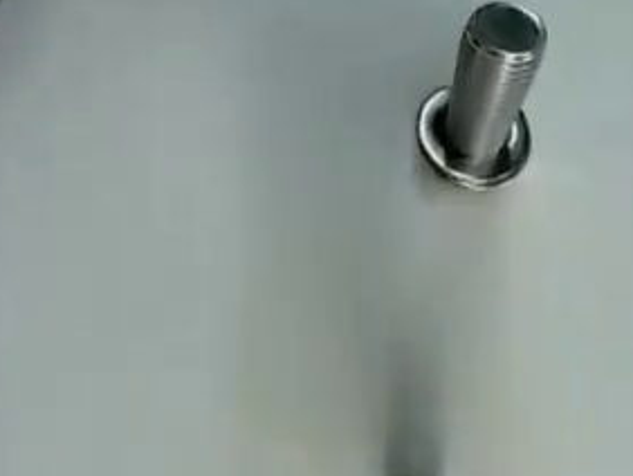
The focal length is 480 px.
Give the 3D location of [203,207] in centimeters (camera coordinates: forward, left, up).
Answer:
(16.8, 4.1, 1.2)

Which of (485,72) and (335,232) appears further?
(335,232)

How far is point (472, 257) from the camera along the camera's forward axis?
0.484ft

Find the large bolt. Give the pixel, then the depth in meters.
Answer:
[488,93], 0.108 meters

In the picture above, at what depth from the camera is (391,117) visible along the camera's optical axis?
167 mm

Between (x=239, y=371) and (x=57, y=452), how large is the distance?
0.09 m

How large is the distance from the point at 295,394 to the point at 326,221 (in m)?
0.06

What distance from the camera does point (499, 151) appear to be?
13.6 cm

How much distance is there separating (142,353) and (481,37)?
0.467ft

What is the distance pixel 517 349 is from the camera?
0.448 feet

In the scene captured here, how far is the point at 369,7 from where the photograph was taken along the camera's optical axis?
18.5 cm

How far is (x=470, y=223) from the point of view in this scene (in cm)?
15.1

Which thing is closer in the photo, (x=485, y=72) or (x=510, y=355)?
(x=485, y=72)

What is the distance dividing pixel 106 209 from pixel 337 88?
0.10 m

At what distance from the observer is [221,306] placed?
0.16m

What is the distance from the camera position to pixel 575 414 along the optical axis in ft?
0.42

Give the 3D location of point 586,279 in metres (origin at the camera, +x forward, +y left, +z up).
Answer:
(0.139, -0.089, -0.012)
